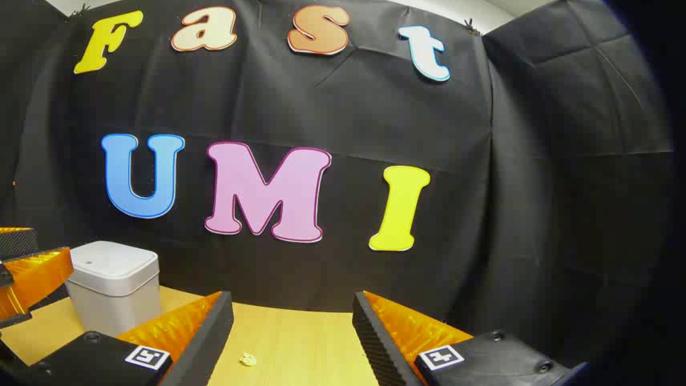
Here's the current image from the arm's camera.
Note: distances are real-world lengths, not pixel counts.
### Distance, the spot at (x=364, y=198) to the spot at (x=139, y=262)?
I get 682 mm.

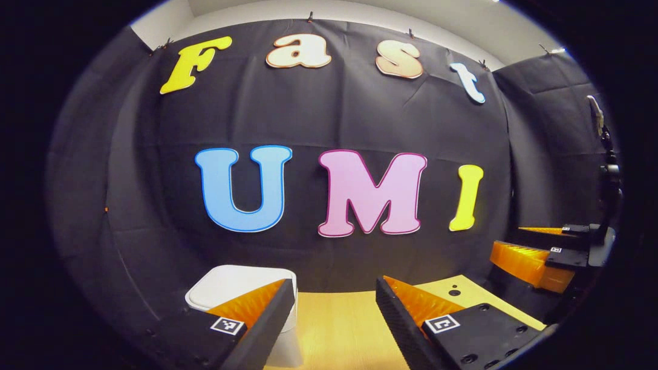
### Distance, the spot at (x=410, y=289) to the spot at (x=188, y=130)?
I get 768 mm.

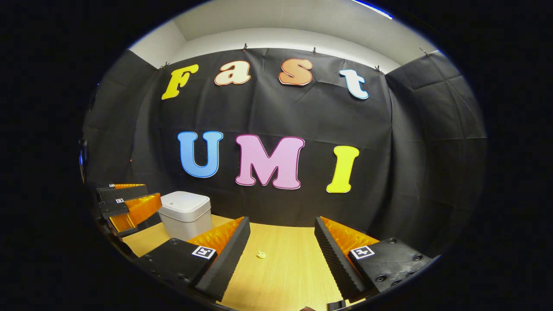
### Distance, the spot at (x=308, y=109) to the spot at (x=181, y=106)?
I get 826 mm.

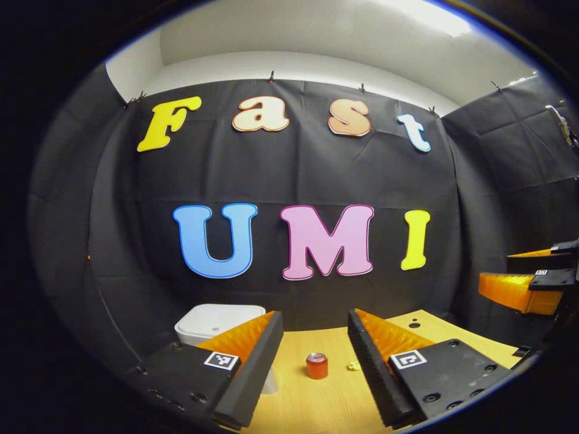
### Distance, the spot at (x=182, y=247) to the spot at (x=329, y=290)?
I get 615 mm.

